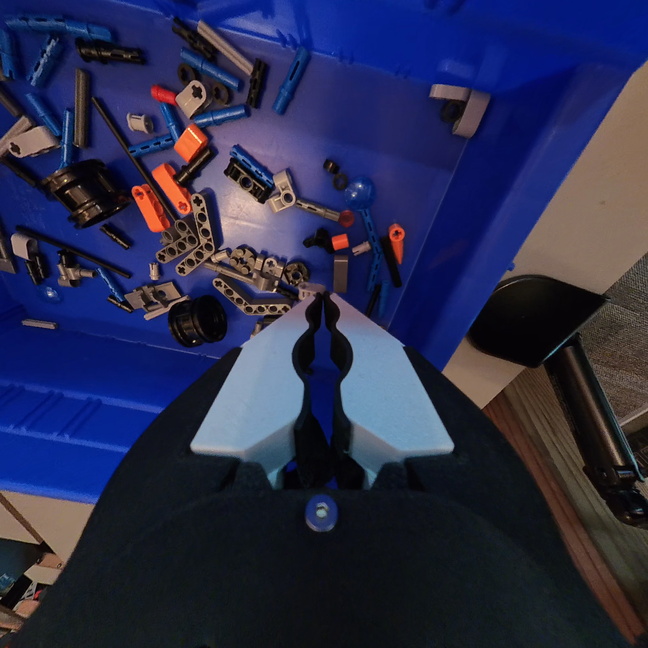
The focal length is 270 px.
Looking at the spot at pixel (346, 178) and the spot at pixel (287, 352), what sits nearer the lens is the spot at pixel (287, 352).
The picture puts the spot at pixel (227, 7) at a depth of 3.6 inches.
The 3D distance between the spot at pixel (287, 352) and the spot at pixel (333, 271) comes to 3.3 inches.
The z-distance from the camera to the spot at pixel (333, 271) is 6.5 inches.
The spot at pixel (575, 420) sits 8.5 inches from the camera.
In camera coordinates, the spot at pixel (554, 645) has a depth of 1.4 inches.
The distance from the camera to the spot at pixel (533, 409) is 14.7 inches.
